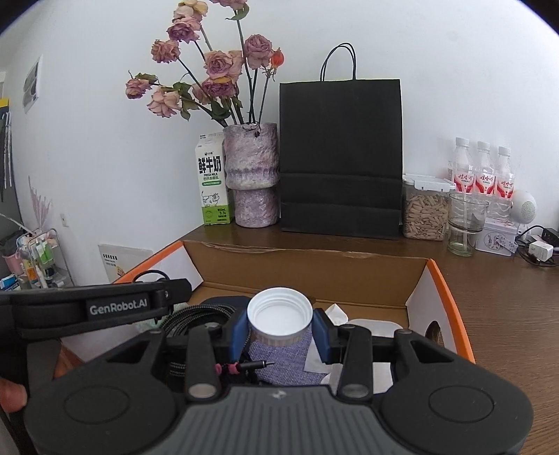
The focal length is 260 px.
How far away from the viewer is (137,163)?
78.9 cm

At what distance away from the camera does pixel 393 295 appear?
0.290 meters

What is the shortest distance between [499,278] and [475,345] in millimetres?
199

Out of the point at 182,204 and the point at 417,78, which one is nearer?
the point at 417,78

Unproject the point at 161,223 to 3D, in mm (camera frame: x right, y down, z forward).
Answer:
(-420, -102, 854)

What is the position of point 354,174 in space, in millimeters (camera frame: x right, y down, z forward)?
(147, -154, 486)

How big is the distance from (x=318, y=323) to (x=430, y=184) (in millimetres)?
454

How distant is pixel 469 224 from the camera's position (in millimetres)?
403

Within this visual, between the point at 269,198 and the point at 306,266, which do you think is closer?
the point at 306,266

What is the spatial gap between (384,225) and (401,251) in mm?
72

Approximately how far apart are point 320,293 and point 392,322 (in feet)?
0.317

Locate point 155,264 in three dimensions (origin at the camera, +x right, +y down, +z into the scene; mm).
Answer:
(-157, 15, 302)

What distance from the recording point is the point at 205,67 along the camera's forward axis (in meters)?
0.394

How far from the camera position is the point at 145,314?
106 millimetres

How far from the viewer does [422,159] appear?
1.694 feet

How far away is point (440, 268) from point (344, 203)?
0.762 ft

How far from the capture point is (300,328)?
0.132m

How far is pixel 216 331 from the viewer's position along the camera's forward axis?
9.8cm

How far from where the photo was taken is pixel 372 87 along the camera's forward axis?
40.3 cm

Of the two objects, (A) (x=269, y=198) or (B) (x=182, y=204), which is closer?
(A) (x=269, y=198)

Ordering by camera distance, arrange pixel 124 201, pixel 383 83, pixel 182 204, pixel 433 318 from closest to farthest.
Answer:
pixel 433 318
pixel 383 83
pixel 182 204
pixel 124 201

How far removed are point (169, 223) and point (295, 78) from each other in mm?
616

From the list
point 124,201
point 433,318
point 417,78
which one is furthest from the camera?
point 124,201
